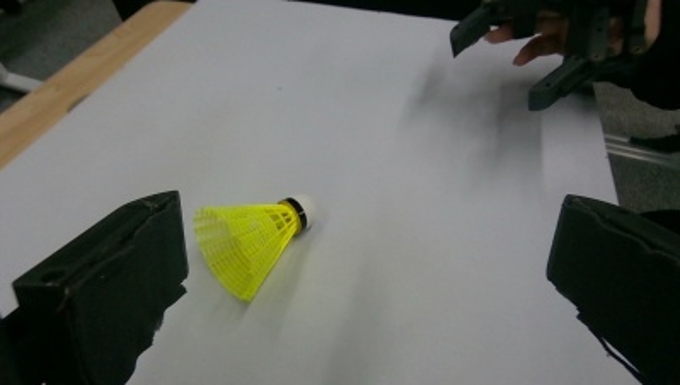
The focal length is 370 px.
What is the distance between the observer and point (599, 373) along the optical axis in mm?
217

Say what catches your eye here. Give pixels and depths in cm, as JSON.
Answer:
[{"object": "yellow skirt", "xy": [246, 241], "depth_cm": 21.4}]

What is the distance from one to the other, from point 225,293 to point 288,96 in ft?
0.696

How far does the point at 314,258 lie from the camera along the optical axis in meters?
0.260

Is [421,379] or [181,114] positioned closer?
[421,379]

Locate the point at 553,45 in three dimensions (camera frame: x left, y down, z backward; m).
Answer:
(-0.197, -0.137, -0.344)

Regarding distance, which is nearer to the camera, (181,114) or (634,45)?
(634,45)

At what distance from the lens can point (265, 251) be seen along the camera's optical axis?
22.5cm

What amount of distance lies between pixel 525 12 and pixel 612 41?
0.070 m

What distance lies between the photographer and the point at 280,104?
366 millimetres

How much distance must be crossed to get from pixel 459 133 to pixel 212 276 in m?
0.244

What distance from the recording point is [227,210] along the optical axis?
220 mm

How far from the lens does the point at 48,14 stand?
179.2 centimetres

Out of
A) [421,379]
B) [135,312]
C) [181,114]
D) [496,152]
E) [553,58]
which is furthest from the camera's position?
[553,58]

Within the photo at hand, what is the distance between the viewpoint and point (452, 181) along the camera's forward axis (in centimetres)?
30.6

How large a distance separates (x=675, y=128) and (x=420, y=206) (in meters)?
1.216

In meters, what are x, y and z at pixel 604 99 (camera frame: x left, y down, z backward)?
(-0.821, -0.289, -1.159)

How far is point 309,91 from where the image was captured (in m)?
0.379
